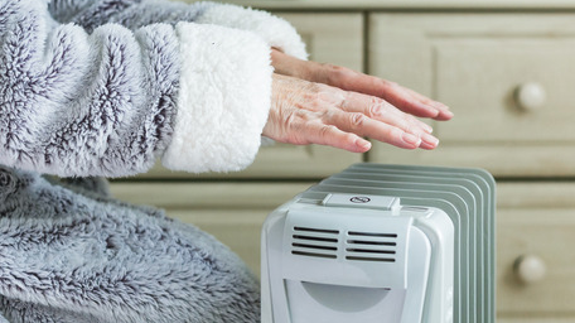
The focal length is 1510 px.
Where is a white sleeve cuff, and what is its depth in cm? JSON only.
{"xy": [220, 99], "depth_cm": 134.3}
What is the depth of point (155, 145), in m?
1.343
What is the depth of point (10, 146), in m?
1.341
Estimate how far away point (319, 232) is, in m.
1.310
